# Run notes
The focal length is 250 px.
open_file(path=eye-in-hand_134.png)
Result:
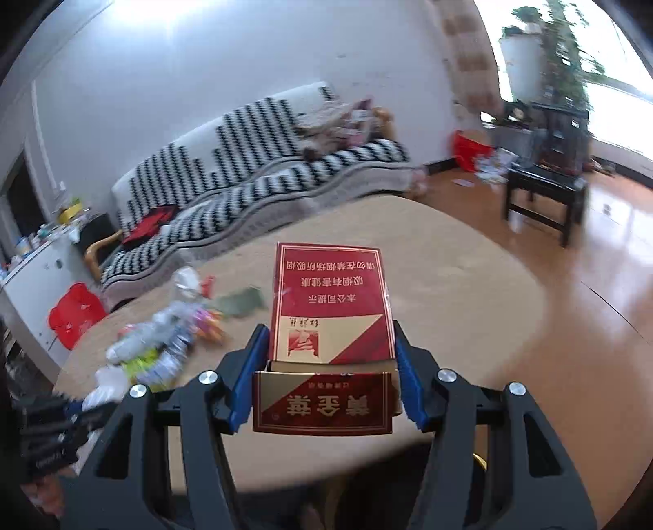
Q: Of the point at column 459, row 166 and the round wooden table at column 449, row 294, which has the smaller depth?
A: the round wooden table at column 449, row 294
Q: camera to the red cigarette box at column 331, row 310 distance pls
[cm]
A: 11.2 cm
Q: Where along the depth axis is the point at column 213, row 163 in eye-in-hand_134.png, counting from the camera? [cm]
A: 128.3 cm
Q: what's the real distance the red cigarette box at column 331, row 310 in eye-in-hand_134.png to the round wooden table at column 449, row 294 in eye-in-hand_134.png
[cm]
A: 22.8 cm
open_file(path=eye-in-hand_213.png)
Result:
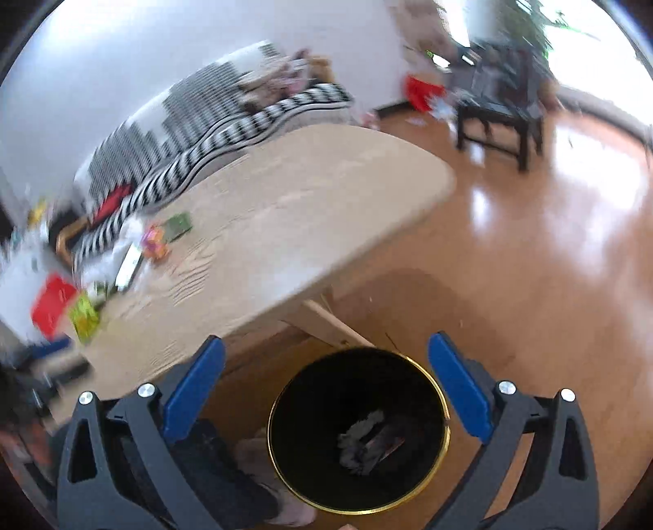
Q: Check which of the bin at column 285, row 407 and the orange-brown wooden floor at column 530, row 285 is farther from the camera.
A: the orange-brown wooden floor
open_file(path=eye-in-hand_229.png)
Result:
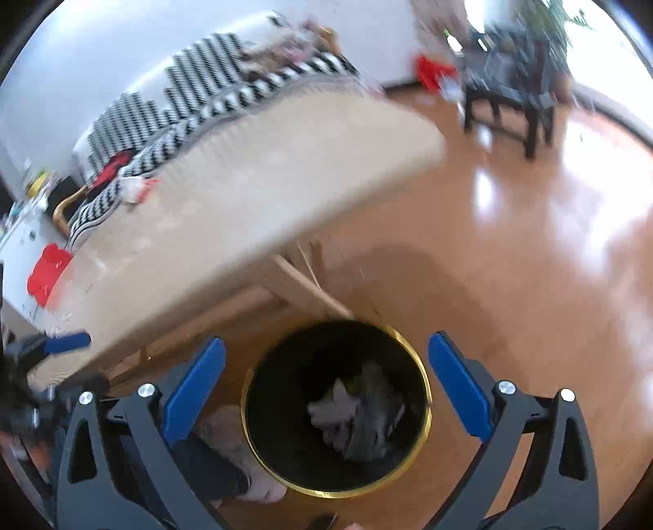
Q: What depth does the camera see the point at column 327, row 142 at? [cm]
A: 27.0 cm
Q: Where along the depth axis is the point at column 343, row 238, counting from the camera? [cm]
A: 80.4 cm
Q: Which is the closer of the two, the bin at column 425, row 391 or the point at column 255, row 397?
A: the bin at column 425, row 391
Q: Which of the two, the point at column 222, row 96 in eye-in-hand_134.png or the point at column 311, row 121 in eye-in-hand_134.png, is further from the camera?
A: the point at column 222, row 96 in eye-in-hand_134.png
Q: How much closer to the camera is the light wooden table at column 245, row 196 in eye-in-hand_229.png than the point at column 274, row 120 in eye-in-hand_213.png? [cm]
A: 63.3 cm
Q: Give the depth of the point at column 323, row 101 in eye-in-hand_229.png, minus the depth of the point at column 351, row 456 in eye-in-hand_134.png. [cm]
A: 24.3 cm
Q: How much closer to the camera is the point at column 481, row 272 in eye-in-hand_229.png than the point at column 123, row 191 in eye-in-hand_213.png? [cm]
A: 42.6 cm
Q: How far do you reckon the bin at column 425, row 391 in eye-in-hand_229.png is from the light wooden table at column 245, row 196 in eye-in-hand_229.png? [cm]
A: 29.5 cm
